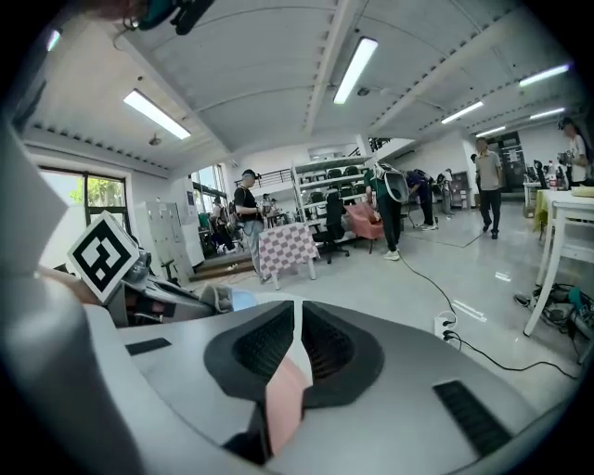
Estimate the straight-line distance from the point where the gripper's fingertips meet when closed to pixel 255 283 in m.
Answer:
2.111

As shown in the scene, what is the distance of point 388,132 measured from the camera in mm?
2957

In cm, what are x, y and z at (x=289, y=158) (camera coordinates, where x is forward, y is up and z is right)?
(458.5, 262.7, -34.3)

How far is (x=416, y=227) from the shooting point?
263.8cm

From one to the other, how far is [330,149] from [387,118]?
250.7cm

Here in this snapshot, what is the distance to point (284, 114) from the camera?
2.304 meters

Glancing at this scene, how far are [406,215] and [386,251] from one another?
1.571 metres

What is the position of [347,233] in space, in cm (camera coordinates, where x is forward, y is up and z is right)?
(285.4, 0.2, 101.3)

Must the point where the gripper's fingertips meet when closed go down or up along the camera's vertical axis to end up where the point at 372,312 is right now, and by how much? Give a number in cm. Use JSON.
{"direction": "down", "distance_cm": 60.1}

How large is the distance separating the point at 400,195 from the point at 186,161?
4634mm

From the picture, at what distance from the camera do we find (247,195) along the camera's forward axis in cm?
185.9

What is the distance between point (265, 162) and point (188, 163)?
2.465 meters

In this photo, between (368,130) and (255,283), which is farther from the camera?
(368,130)

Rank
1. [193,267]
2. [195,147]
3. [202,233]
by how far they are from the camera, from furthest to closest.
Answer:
[202,233], [193,267], [195,147]

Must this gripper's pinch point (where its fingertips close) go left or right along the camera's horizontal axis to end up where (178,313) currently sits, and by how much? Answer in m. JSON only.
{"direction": "left", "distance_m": 0.136}

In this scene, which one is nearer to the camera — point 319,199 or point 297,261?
point 297,261

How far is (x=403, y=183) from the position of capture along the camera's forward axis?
158.0cm

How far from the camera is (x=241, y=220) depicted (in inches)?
72.06

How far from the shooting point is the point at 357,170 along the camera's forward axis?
2.741 m

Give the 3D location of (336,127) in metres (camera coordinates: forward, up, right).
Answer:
(2.922, 2.588, 0.915)

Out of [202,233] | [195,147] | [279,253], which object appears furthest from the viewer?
[202,233]

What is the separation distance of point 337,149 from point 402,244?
4206mm

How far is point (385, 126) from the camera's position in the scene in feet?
9.058

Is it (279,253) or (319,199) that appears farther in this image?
(319,199)

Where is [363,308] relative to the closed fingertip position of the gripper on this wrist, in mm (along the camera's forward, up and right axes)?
(976, -600, 566)

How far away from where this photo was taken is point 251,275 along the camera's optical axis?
7.666 feet

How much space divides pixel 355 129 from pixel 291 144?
1659 millimetres
